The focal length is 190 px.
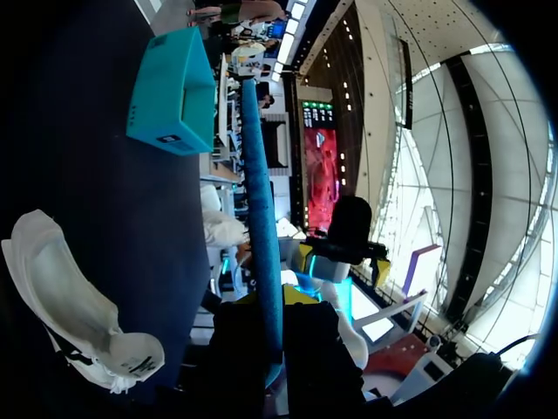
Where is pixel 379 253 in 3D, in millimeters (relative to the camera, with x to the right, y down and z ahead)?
(156, 60, 246)

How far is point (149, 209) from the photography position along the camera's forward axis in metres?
0.40

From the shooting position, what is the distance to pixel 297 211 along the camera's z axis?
7591 mm

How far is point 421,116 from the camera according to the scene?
3542mm

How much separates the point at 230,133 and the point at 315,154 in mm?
4840

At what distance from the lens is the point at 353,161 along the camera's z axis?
20.848ft

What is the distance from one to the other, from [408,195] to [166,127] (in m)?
5.96

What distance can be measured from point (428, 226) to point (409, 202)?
1.02m

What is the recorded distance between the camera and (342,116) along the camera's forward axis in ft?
21.09

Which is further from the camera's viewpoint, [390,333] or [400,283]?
[400,283]

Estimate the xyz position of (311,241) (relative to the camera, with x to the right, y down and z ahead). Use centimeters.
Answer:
(5.4, 4.3, 28.5)

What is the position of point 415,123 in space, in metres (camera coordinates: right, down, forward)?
(4.120, -2.692, 3.846)

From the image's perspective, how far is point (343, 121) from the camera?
6.39 meters

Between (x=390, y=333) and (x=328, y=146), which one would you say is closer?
(x=390, y=333)

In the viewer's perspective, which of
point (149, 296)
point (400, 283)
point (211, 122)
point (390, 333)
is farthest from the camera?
point (400, 283)

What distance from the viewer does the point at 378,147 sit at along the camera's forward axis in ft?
17.02

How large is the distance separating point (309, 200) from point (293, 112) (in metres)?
3.84

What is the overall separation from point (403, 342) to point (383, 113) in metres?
6.12

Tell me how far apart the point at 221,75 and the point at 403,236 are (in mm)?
5856

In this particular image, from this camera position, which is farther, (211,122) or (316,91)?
(316,91)

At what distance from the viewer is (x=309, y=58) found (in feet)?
19.83

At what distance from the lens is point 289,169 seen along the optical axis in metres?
7.51

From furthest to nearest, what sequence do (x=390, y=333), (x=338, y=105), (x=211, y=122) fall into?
1. (x=338, y=105)
2. (x=390, y=333)
3. (x=211, y=122)
